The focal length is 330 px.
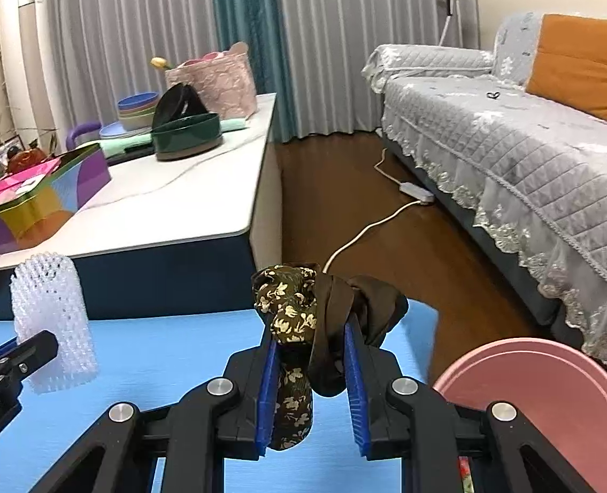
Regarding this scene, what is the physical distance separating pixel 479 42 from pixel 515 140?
5.745 ft

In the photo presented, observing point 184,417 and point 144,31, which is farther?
point 144,31

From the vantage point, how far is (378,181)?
1.376 metres

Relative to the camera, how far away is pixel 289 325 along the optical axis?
0.107 metres

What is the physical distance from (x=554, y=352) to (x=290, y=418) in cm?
34.4

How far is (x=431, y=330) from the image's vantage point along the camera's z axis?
1.387 feet

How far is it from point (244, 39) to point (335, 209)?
1285mm

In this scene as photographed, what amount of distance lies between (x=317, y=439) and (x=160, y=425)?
0.194m

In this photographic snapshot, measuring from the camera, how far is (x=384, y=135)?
5.290ft

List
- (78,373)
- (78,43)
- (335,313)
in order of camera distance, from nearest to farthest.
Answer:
(335,313)
(78,373)
(78,43)

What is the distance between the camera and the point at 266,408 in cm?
7.4

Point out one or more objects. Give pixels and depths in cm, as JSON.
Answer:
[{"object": "brown floral cloth scrap", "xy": [306, 313], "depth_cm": 11.0}, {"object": "power strip", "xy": [416, 191], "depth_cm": 117.7}, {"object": "quilted grey sofa", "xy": [579, 174], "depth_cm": 39.4}, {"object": "pink bin", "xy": [547, 409], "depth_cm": 29.3}]

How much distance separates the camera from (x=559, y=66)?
800mm

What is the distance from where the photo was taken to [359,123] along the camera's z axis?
80.74 inches

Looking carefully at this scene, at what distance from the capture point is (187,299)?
34.5 cm

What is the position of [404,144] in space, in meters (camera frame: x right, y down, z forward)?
(0.409, -0.415, 1.249)

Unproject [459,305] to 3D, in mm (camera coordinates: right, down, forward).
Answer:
(376, 143, 721)

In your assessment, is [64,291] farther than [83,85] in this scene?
No
